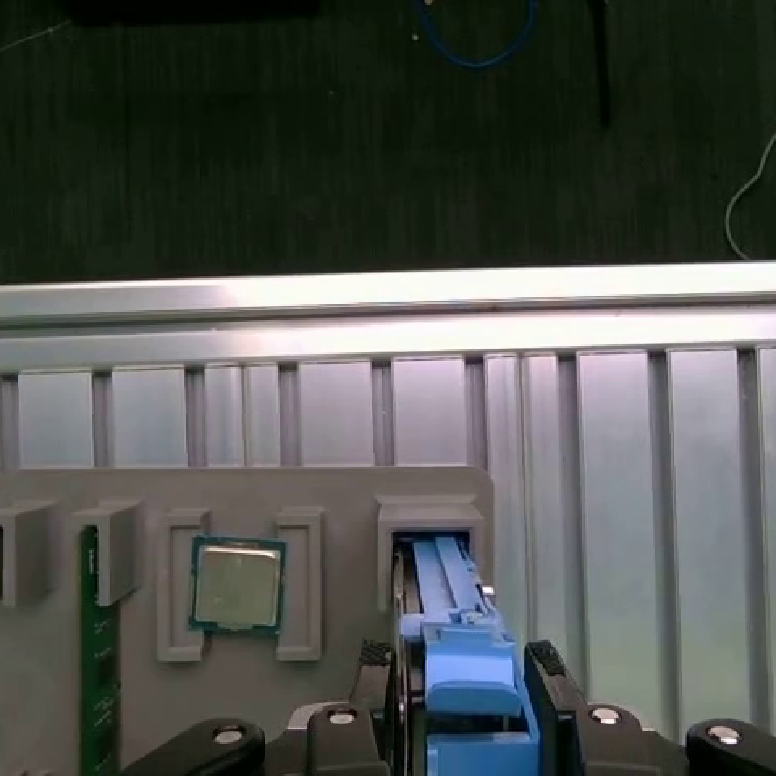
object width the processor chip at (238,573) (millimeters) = 35
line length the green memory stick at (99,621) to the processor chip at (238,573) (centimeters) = 6
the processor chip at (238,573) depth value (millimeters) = 249
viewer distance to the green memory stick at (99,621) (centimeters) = 24
